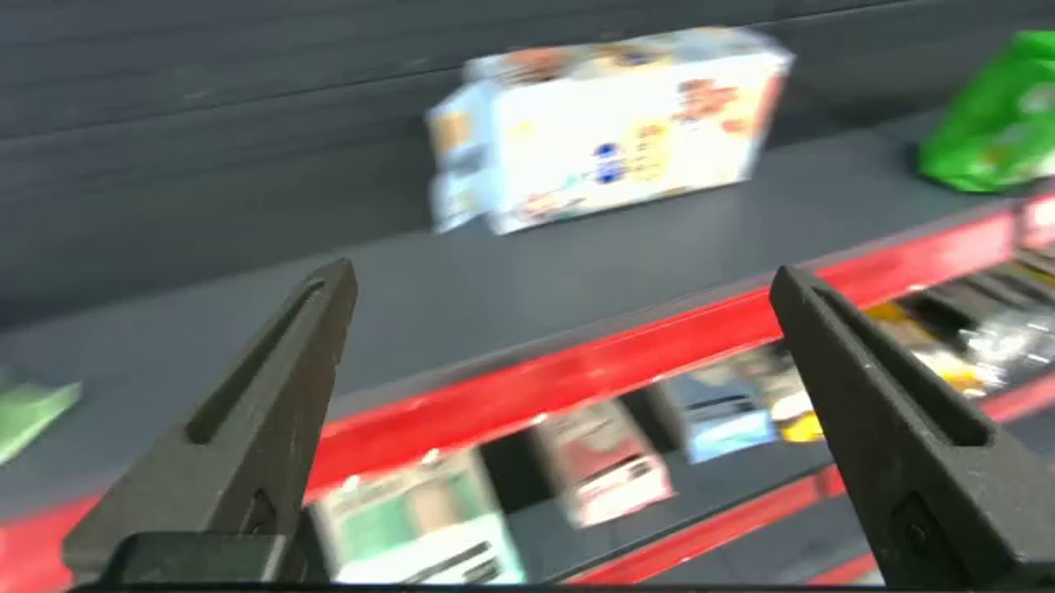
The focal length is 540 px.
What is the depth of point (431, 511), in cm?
56.5
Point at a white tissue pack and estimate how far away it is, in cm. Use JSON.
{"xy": [610, 122], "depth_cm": 34.2}
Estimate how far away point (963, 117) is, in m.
0.399
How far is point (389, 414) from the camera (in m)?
0.296
